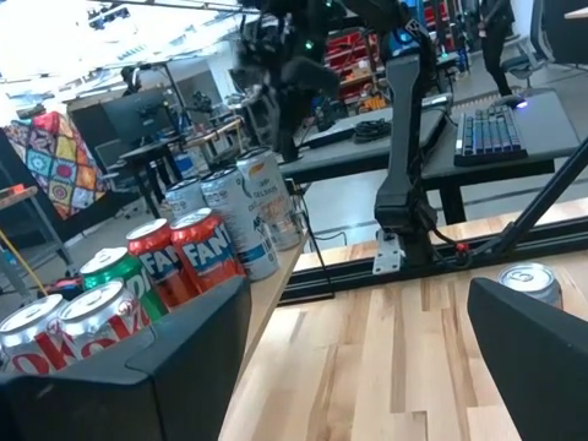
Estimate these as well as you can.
In the camera's view, which way, right or left, should the green can at (113, 265) be pushed to move it away from the gripper?
=> left
Would cropping away the left half of the photo leave the green can at (113, 265) in it?
=> no
